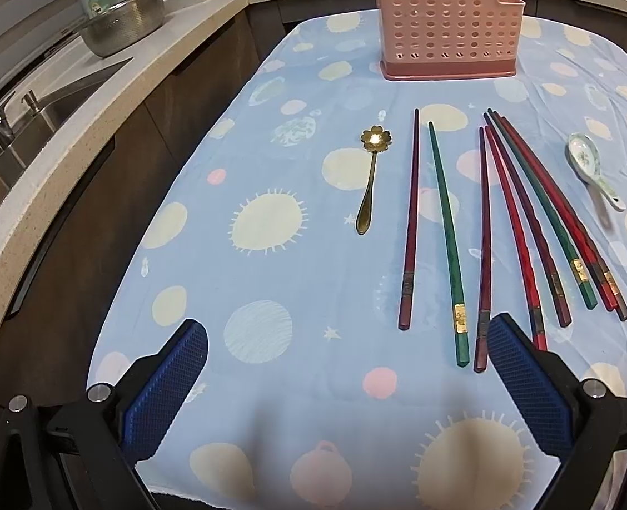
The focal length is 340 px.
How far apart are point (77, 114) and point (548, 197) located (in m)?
0.63

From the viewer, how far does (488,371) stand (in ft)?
0.58

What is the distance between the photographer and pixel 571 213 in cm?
21.6

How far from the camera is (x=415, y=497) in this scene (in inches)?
5.75

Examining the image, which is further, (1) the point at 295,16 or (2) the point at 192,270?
(1) the point at 295,16

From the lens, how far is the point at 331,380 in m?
0.20

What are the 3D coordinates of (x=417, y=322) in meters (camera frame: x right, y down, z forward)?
(0.065, 0.044, 0.206)

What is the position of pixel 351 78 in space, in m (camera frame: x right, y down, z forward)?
(0.046, -0.223, 0.390)

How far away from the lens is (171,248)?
286 millimetres

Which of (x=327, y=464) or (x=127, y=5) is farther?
(x=127, y=5)

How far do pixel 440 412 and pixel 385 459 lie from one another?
1.60 inches

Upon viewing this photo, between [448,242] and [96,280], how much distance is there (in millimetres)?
456

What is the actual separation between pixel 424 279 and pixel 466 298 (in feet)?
0.10

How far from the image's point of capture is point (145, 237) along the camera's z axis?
0.30 m

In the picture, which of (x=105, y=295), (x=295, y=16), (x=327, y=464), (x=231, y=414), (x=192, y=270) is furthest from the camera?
(x=295, y=16)

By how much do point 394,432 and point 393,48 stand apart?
387mm

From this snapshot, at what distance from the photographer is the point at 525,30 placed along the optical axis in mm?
414

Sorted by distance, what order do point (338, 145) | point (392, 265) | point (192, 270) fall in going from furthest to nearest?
point (338, 145) → point (192, 270) → point (392, 265)

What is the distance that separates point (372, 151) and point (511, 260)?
159 mm

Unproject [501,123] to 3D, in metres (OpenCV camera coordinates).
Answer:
(0.192, -0.132, 0.292)

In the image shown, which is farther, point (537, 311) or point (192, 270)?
point (192, 270)

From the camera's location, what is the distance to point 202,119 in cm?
66.2

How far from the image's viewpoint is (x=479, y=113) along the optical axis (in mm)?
310
